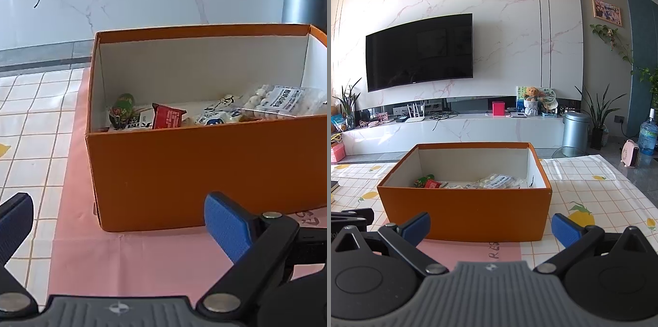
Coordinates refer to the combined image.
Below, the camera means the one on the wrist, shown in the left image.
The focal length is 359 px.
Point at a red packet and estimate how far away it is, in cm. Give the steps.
Pixel: (167, 116)
Edges: (153, 116), (183, 117)
Size in pixels = sqrt((183 - 153)^2 + (117 - 116)^2) = 30 px
Real size: about 2.9 cm
Distance from the camera = focal length * real size / size in pixels = 359 * 2.9 / 30 = 34.7 cm
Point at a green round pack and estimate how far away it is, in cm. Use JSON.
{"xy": [123, 105], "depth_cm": 41.4}
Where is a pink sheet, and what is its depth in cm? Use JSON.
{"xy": [117, 253], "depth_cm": 29.9}
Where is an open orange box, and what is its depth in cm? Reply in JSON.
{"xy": [237, 167], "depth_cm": 27.5}
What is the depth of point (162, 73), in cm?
45.7
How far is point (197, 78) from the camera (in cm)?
46.2
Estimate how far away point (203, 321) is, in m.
0.06
